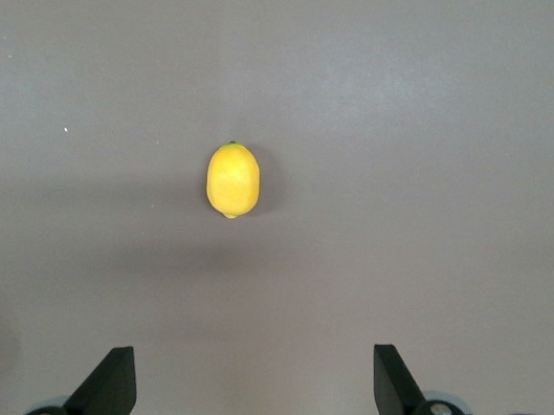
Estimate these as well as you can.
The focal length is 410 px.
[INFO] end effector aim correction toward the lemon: 41 mm left, then 56 mm up
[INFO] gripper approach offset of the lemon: 305 mm
